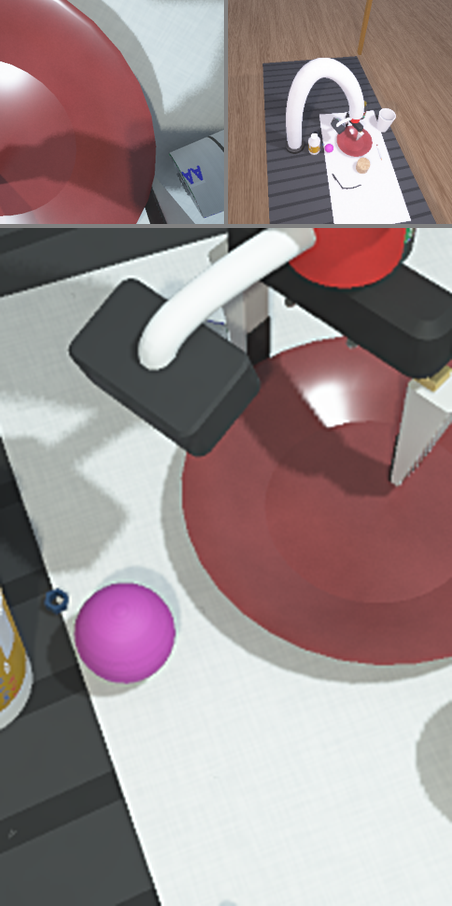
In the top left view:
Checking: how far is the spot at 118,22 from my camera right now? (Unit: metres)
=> Approx. 0.102 m.
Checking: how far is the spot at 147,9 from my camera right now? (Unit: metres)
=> Approx. 0.101 m.
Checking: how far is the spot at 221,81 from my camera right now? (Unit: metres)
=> Approx. 0.118 m.
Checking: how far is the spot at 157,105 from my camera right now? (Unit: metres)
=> Approx. 0.120 m.
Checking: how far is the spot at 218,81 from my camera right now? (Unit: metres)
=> Approx. 0.118 m.
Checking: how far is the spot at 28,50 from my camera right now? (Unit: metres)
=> Approx. 0.094 m.
